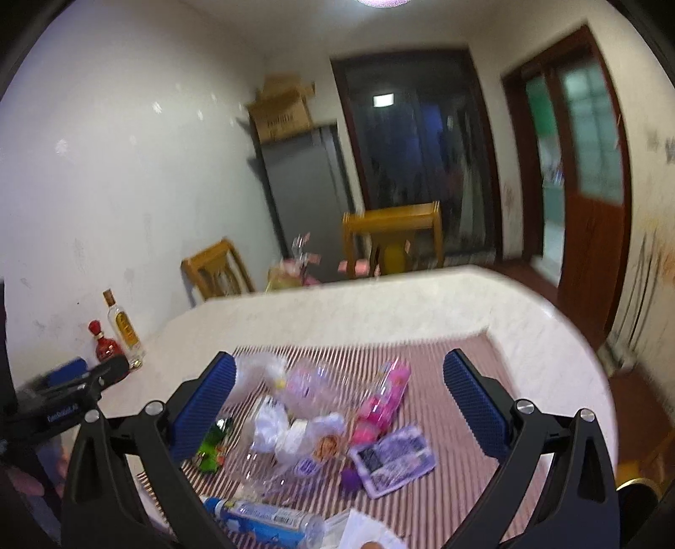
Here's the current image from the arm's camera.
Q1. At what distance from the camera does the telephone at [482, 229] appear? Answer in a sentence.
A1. I don't see the telephone anywhere in the frame.

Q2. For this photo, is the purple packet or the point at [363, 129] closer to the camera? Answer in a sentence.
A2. The purple packet is nearer.

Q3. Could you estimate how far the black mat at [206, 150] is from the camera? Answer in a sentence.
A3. I'd need a view that shows the black mat, and this one doesn't.

